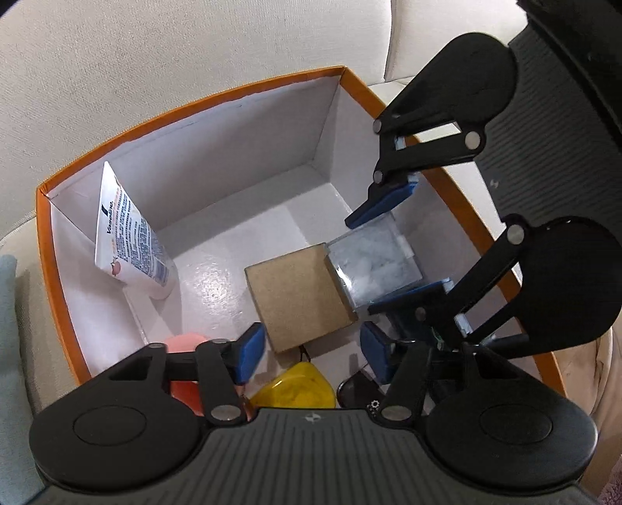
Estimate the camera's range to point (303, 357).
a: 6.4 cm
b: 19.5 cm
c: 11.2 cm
b
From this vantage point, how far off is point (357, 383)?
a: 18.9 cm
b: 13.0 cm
a
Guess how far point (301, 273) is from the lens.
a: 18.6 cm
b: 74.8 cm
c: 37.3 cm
a
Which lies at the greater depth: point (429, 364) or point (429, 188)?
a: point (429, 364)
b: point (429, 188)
b
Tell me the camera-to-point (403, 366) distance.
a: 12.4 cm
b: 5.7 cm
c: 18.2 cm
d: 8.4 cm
d
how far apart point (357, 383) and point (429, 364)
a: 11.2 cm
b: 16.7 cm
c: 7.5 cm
a
